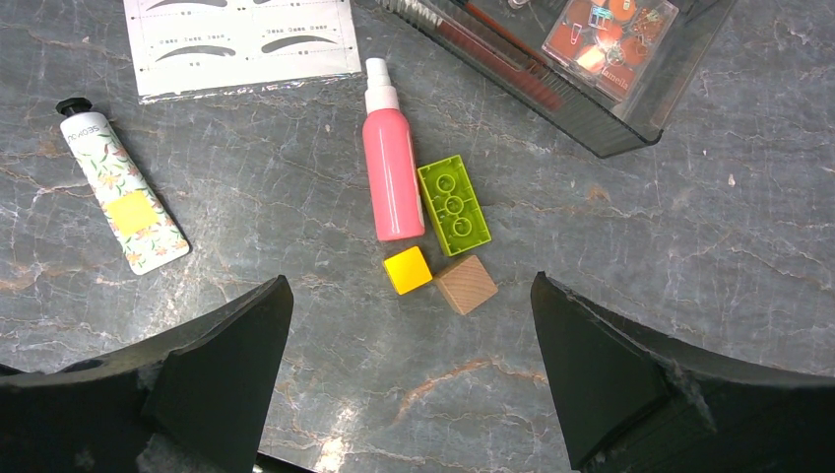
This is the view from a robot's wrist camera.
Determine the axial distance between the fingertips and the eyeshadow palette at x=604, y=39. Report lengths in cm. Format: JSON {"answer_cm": 18.5}
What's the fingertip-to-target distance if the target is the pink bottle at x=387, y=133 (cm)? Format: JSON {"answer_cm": 15.7}
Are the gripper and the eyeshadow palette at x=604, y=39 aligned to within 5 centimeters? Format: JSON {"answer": false}
